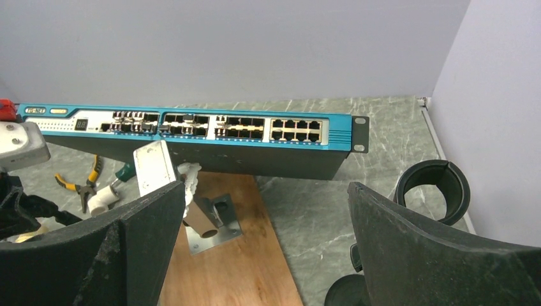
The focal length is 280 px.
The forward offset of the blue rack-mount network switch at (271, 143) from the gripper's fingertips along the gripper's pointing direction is 13.1 cm.
